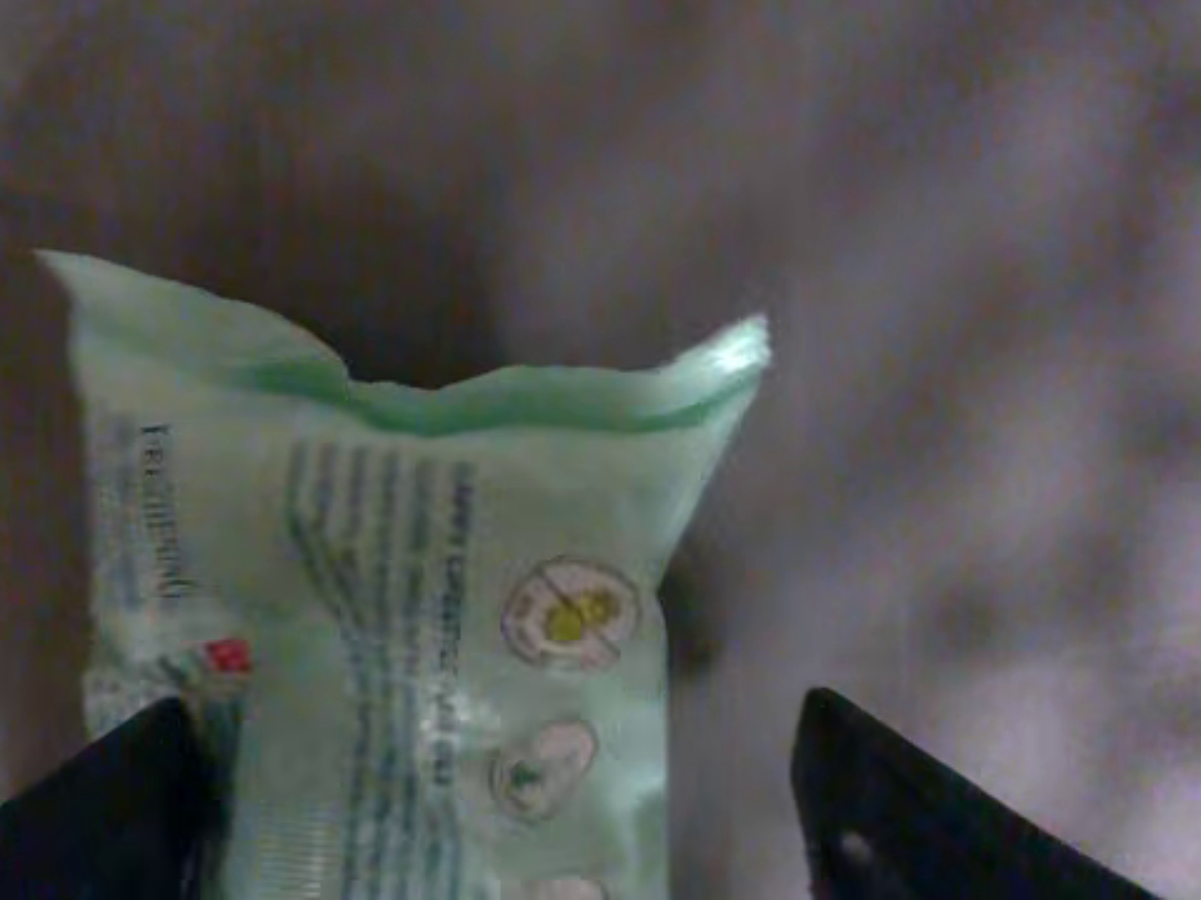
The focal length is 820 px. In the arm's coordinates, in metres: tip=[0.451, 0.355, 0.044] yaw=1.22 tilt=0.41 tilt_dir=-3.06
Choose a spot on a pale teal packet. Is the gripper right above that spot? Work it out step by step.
Pale teal packet: pixel (404, 533)
Spot straight below the gripper: (494, 739)
Gap right in the picture ≈ -0.011 m
Gap up in the picture ≈ 0.024 m
Picture right, in the arm's axes = (cos(yaw), sin(yaw)) = (cos(1.22), sin(1.22)) = (0.344, 0.939)
Picture up, in the arm's axes = (-sin(yaw), cos(yaw)) = (-0.939, 0.344)
Move = gap right × picture right + gap up × picture up = -0.011 × (0.344, 0.939) + 0.024 × (-0.939, 0.344) = (-0.026, -0.002) m
Target = tip + move = (0.451, 0.355) + (-0.026, -0.002) = (0.425, 0.353) m
Distance to move = √((-0.026)² + (-0.002)²) = 0.026 m
Lined up (within 0.02 m)? 0.026 ≥ 0.02, so no
